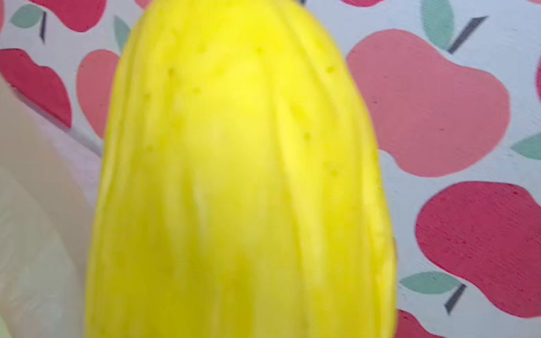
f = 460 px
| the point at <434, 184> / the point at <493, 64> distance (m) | 0.14 |
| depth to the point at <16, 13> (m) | 0.66 |
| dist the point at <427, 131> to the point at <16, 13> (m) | 0.61 |
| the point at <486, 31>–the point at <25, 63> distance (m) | 0.64 |
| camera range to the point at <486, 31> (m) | 0.52 |
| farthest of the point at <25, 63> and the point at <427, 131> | point at <25, 63> |
